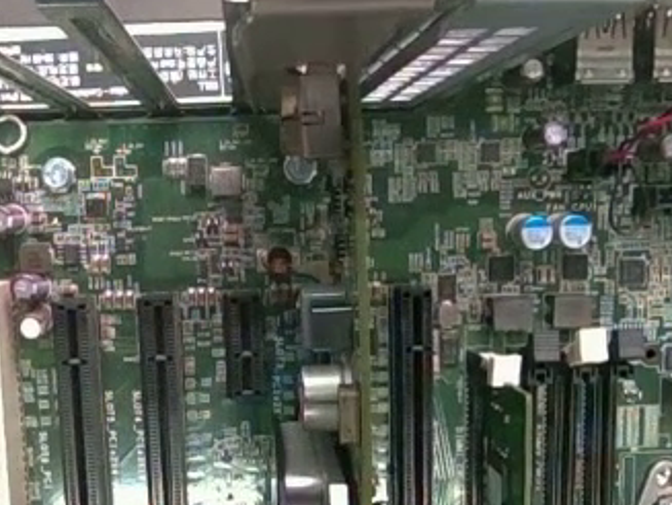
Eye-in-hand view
Input: which one closer to camera, the spot at 346,23 or the spot at 231,325? Answer in JSON.
Output: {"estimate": "spot at 346,23"}
Input: which one closer to camera, the spot at 333,35 or the spot at 625,239? Answer in JSON.
Output: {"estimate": "spot at 333,35"}
Input: How far off is the motherboard at 239,249 from whoever took this picture in centimeters? Answer in JSON.
Output: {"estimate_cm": 19.7}
Input: how far is the motherboard at 239,249 from the spot at 333,35 in real life
Measure in centimeters. Answer in JSON.
Output: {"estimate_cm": 9.7}
Input: dist the spot at 518,124 to the spot at 231,325 in centimeters? Answer in JSON.
Output: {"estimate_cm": 8.6}
Input: what is distance of the spot at 518,124 to the camera
Measure in centimeters. Answer in JSON.
Output: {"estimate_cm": 20.3}
